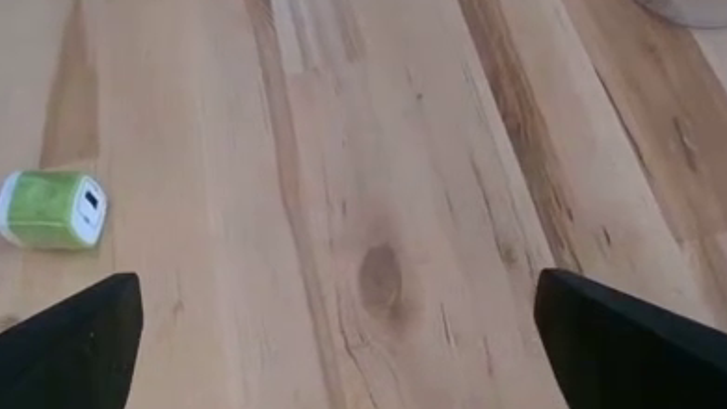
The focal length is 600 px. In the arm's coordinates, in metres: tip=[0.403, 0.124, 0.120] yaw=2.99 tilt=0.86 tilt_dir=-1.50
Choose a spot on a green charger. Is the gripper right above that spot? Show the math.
Green charger: at (51, 209)
Spot straight below the gripper: (410, 394)
Gap right in the image: about -0.135 m
Gap up in the image: about 0.072 m
Image right, in the arm's axes = (cos(yaw), sin(yaw)) = (cos(2.99), sin(2.99)) = (-0.989, 0.151)
Image up, in the arm's axes = (-sin(yaw), cos(yaw)) = (-0.151, -0.989)
Move = gap right * image right + gap up * image up = -0.135 * (-0.989, 0.151) + 0.072 * (-0.151, -0.989) = (0.123, -0.092) m
Goal = tip + move = (0.403, 0.124) + (0.123, -0.092) = (0.526, 0.032) m
Distance to move = sqrt(0.123^2 + (-0.092)^2) = 0.154 m
Lined up (within 0.02 m)? 0.154 >= 0.02, so no
